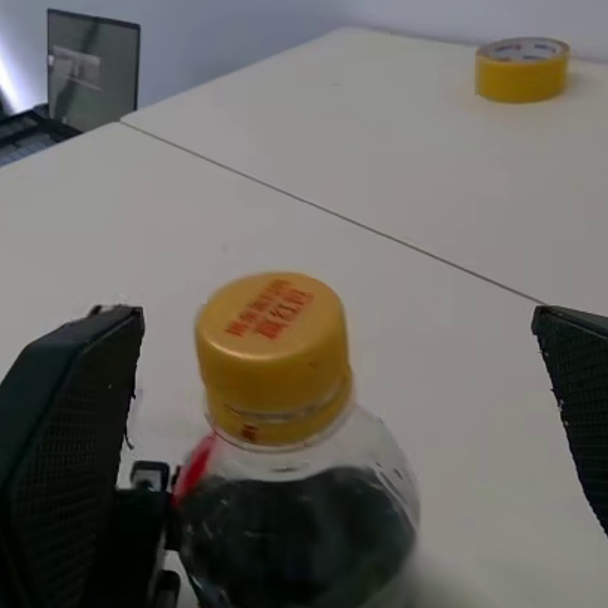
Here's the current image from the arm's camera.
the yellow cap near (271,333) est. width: 2.6 centimeters
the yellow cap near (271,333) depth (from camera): 10.1 centimeters
